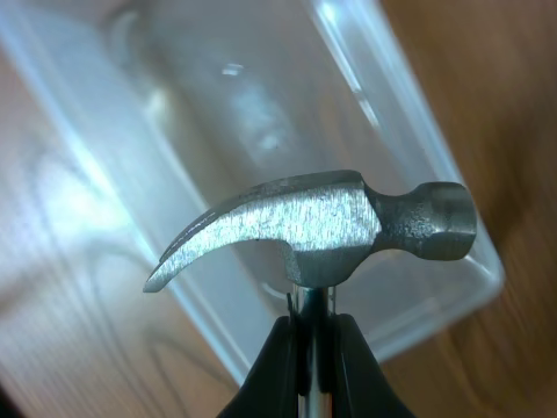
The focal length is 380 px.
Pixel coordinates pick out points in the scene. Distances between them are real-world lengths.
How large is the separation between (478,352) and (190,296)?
27.5 centimetres

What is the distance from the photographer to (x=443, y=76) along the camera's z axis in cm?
29.6

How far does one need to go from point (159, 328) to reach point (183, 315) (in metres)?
0.03

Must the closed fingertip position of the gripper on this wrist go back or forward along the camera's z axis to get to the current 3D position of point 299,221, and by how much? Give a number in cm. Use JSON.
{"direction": "back", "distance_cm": 2.0}

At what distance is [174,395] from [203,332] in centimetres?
7.3

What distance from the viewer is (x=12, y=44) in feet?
1.04

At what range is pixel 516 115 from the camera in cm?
29.8

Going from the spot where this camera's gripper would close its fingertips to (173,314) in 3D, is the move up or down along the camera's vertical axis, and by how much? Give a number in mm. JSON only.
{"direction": "down", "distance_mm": 62}

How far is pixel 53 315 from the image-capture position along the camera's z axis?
0.36m

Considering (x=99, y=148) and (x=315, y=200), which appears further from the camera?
(x=99, y=148)

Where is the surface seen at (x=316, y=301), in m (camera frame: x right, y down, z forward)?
(0.008, 0.020, 0.082)

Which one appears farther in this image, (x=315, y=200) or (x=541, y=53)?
(x=541, y=53)

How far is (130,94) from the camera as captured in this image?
31.8 cm

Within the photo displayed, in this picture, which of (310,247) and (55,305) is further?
(55,305)

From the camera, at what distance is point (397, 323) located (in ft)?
1.12

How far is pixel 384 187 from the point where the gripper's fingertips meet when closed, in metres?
0.24

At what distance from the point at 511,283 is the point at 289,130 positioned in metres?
0.24

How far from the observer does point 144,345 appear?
36.2 cm

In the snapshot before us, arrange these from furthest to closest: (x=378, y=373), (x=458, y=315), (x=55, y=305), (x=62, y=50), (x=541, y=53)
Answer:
(x=55, y=305), (x=458, y=315), (x=62, y=50), (x=541, y=53), (x=378, y=373)

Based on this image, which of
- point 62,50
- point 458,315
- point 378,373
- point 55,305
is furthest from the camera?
point 55,305

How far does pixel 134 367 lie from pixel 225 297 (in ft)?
0.38

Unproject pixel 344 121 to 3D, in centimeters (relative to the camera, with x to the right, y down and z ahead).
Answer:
(5.5, -7.3, 30.9)

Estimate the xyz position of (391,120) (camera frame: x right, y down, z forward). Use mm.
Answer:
(95, -74, 306)

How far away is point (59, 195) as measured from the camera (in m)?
0.34

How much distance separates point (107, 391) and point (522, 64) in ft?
1.56

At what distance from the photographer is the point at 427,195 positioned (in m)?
0.07

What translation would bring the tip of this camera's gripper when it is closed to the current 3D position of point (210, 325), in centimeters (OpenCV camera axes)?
(-6.9, 7.3, 25.9)
